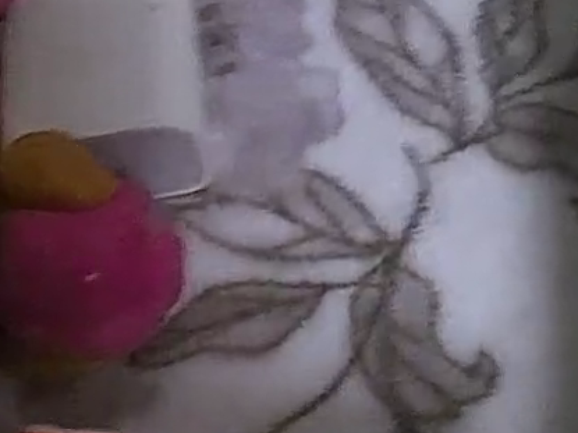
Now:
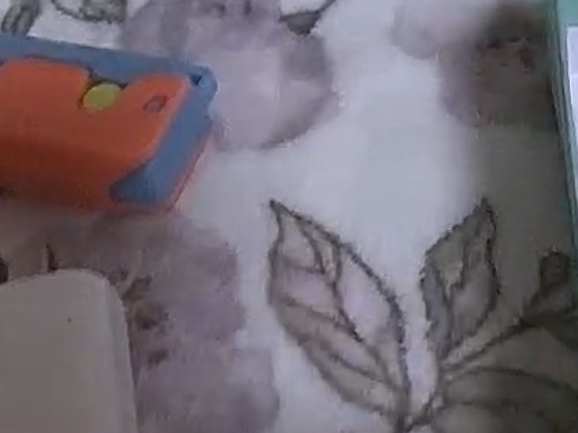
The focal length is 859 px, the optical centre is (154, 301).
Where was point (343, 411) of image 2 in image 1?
[404, 125]
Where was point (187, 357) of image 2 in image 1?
[256, 70]
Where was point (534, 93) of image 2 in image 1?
out of view
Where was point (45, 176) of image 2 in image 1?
out of view
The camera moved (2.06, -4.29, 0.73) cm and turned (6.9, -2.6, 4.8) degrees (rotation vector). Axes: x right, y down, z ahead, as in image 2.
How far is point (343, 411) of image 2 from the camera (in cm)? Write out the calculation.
Same point in image 1: (404, 125)
Lens distortion: too large to triangulate
Depth by eye ≈ 16.8 cm
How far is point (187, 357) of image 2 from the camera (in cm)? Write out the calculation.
Same point in image 1: (256, 70)
Lens distortion: too large to triangulate
Depth by eye ≈ 18.3 cm
